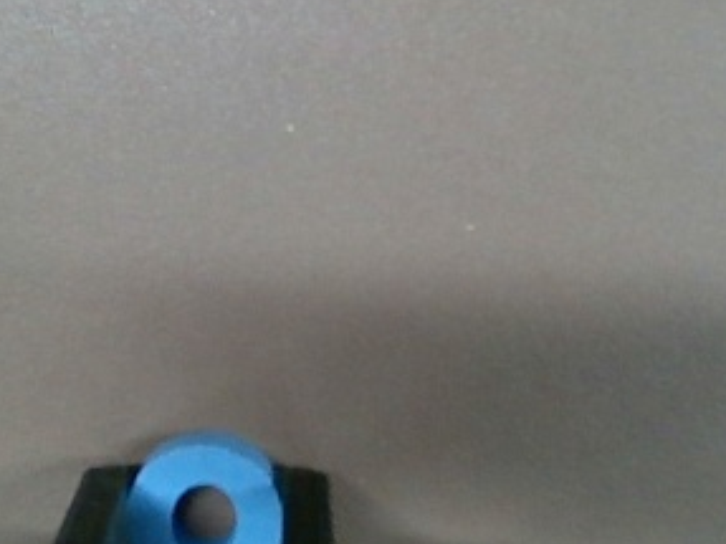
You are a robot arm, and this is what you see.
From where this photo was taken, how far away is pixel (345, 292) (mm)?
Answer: 159 millimeters
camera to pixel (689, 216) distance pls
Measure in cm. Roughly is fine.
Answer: 16 centimeters
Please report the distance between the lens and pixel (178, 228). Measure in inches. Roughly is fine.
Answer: 6 inches
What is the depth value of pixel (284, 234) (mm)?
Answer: 157 millimeters
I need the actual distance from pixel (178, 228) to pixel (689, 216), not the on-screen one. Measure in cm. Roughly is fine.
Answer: 8 centimeters
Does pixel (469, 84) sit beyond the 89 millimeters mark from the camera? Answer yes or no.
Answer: yes
